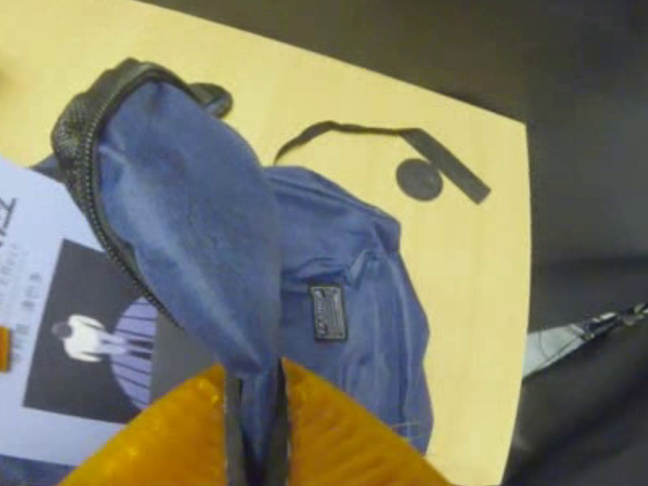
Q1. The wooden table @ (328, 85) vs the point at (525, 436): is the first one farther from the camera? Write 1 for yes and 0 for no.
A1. 0

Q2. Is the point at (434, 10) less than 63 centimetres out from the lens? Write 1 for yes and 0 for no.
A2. 1

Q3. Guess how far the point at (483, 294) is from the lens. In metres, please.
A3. 0.532 metres, roughly.

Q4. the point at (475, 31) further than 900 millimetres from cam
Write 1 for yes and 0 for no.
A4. 0

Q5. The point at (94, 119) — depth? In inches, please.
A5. Maybe 4.4 inches.

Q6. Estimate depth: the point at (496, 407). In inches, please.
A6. About 19.0 inches from the camera.

